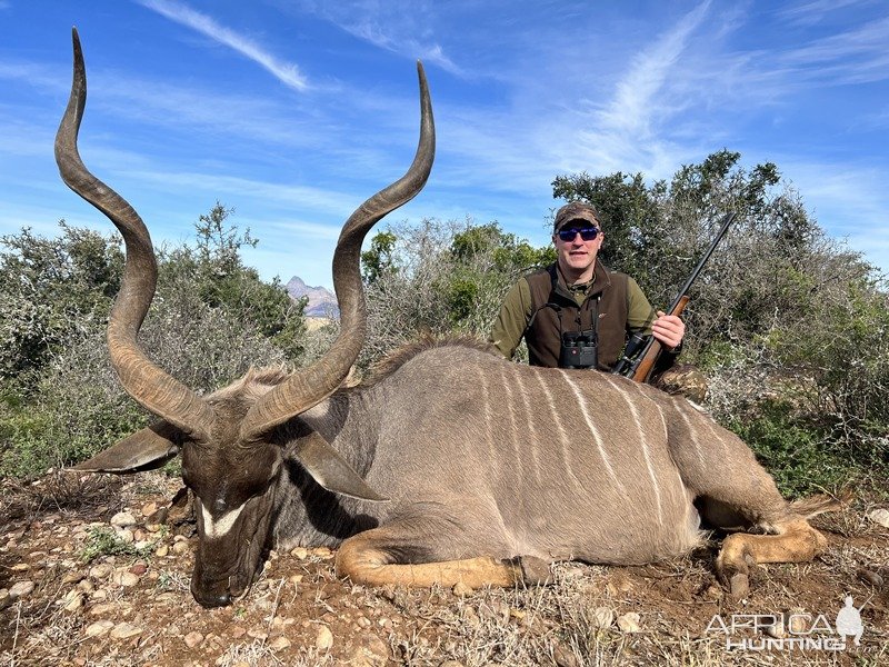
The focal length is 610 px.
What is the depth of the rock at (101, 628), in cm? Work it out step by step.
Endpoints: (84, 632), (114, 625)
Real size ~ 10.9 cm
Apparent size = sqrt((114 - 84)**2 + (632 - 625)**2) = 31 px
Depth = focal length * real size / apparent size = 610 * 10.9 / 31 = 214.5 cm
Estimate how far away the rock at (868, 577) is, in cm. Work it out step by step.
Endpoints: (857, 569), (883, 583)
Real size ~ 13.2 cm
Apparent size = sqrt((883 - 857)**2 + (583 - 569)**2) = 30 px
Depth = focal length * real size / apparent size = 610 * 13.2 / 30 = 268.4 cm
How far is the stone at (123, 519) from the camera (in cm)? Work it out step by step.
Endpoints: (110, 519), (136, 519)
Real size ~ 13.0 cm
Apparent size = 136 - 110 = 26 px
Depth = focal length * real size / apparent size = 610 * 13.0 / 26 = 305.0 cm
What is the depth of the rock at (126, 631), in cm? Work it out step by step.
Endpoints: (110, 631), (142, 631)
Real size ~ 11.3 cm
Apparent size = 142 - 110 = 32 px
Depth = focal length * real size / apparent size = 610 * 11.3 / 32 = 215.4 cm
